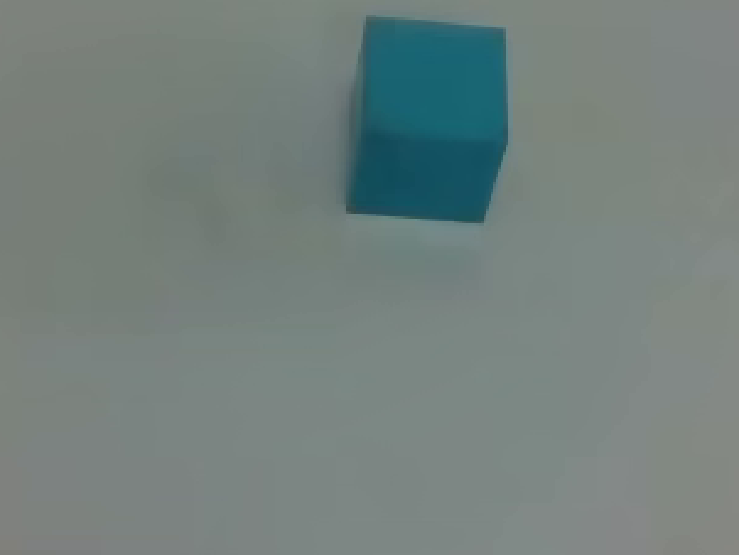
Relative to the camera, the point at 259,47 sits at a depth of 45.6 cm.
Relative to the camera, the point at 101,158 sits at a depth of 42.9 cm.
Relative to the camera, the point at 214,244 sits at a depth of 41.6 cm.
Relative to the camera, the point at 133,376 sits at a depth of 39.2 cm.
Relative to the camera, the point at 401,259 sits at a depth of 41.9 cm.
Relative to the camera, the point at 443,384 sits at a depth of 39.8 cm.
